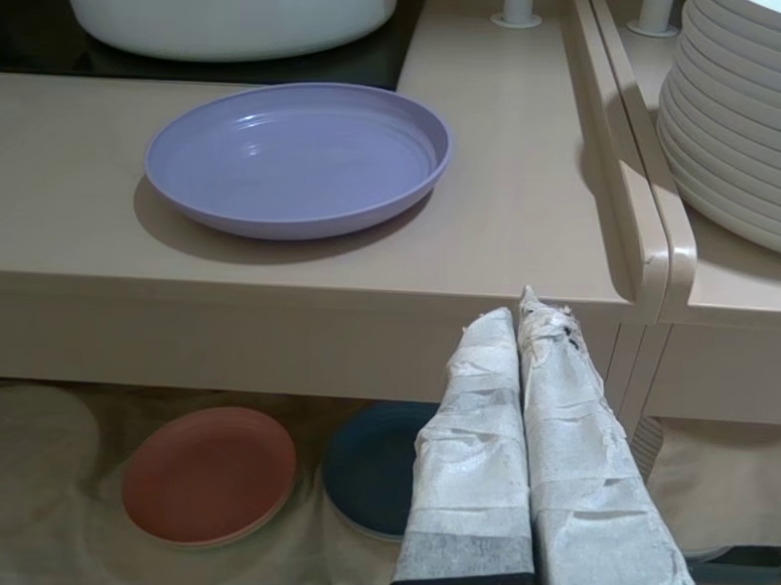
- true width of the salmon-pink plate at pixel x=211, y=469: 0.194 m
- farthest of the pale lavender plate at pixel x=295, y=161 and the blue plate at pixel x=370, y=454: The blue plate
- the salmon-pink plate at pixel x=211, y=469 camera range: 0.739 m
- dist the pale lavender plate at pixel x=295, y=161 to the salmon-pink plate at pixel x=211, y=469: 0.440 m
